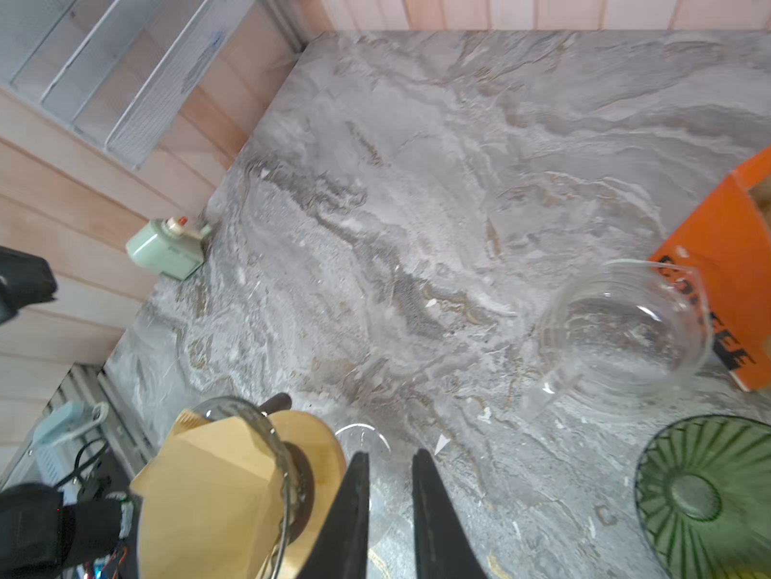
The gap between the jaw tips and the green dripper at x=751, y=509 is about 28.1 cm.
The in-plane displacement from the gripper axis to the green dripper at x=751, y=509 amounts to 24.0 cm right and 13.3 cm down.
